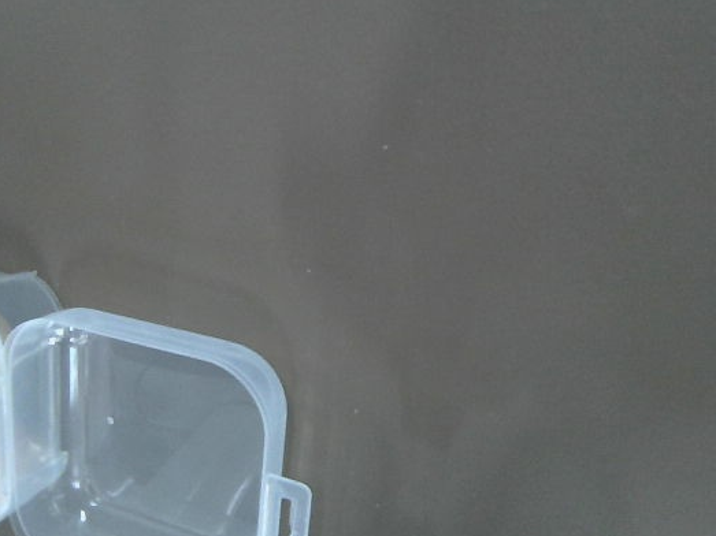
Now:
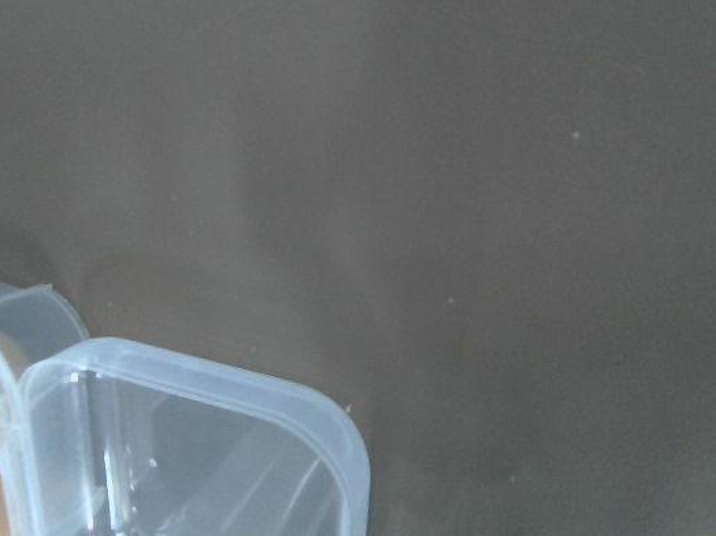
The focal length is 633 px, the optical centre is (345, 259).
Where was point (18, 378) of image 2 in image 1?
[4, 339]
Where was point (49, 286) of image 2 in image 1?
[34, 273]
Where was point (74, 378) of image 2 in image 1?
[52, 341]
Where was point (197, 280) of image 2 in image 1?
[157, 266]
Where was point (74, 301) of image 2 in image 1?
[54, 286]
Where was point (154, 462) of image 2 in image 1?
[112, 426]
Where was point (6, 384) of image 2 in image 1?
out of view
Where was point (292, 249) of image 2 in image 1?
[231, 239]
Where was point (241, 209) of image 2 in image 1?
[193, 208]
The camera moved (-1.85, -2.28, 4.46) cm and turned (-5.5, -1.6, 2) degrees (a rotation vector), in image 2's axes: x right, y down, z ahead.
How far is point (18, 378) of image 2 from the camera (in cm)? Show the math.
Same point in image 1: (4, 339)
Lens distortion: small
With the camera's turn undone = (4, 339) rotated by (5.5, 1.6, -2) degrees = (31, 288)
Disparity in y = 288 − 378 = -90 px
Pixels from centre = 288 − 259 = 29 px
Depth = (focal length × move down − pixels from centre × move ahead) / disparity = (633 × (-2.28) − 29 × 4.46) / (-90) = (-1443.24 − 129.34) / (-90) = -1572.58 / (-90) = 17.5 cm
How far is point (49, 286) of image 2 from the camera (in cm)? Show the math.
Same point in image 1: (34, 273)
Lens distortion: small
With the camera's turn undone = (34, 273) rotated by (5.5, 1.6, -2) degrees = (55, 223)
Disparity in y = 223 − 286 = -63 px
Pixels from centre = 223 − 259 = -36 px
Depth = (focal length × move down − pixels from centre × move ahead) / disparity = (633 × (-2.28) − (-36) × 4.46) / (-63) = (-1443.24 − (-160.56)) / (-63) = -1282.68 / (-63) = 20.4 cm
